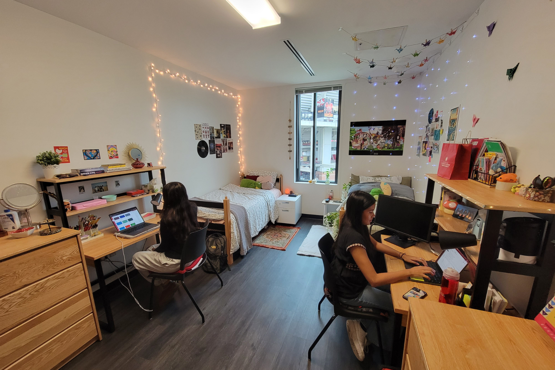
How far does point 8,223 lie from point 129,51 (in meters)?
2.05

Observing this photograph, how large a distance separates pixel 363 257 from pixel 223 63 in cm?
301

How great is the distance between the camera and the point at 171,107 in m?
3.11

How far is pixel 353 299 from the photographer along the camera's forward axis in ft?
4.89

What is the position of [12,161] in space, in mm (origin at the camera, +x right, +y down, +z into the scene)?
(-2072, -187, 1698)

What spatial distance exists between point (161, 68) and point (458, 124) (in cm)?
348

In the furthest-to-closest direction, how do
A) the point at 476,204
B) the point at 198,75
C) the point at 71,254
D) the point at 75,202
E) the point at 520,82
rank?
the point at 198,75
the point at 75,202
the point at 71,254
the point at 520,82
the point at 476,204

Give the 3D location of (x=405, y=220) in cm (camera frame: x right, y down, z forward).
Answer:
(105, 29, 178)

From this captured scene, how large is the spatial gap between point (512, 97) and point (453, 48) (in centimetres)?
130

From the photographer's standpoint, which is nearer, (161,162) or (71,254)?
(71,254)

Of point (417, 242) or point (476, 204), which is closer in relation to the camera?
point (476, 204)

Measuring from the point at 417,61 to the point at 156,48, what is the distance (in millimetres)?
3349

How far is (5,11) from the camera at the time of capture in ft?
5.30

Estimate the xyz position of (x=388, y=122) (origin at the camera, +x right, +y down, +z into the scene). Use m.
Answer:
(1.93, -1.09, 3.78)

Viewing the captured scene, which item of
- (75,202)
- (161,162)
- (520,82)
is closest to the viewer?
(520,82)

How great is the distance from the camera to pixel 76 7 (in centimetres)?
175

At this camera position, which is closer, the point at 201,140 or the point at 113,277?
the point at 113,277

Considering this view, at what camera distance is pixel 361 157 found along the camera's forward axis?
4039 mm

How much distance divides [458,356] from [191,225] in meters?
1.88

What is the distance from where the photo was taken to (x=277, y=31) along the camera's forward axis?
7.05ft

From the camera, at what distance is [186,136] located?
3.38 meters

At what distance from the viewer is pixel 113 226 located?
7.86ft

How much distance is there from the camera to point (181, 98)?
325 cm
